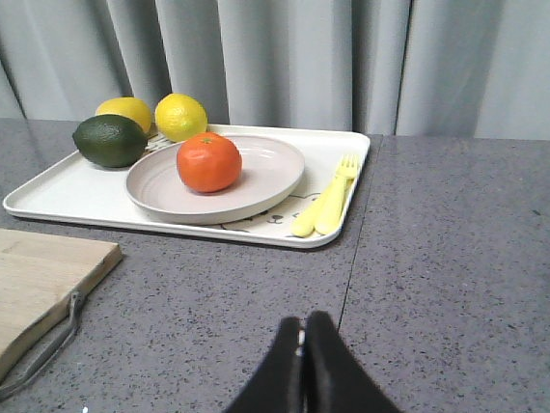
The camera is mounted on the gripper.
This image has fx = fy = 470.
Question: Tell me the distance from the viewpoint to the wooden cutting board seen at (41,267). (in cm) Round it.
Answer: 41 centimetres

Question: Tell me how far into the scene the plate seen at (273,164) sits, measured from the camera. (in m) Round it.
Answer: 0.59 metres

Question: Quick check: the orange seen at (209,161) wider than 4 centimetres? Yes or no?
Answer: Yes

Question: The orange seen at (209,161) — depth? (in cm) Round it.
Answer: 50 centimetres

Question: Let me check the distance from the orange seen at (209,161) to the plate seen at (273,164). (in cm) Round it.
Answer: 10 centimetres

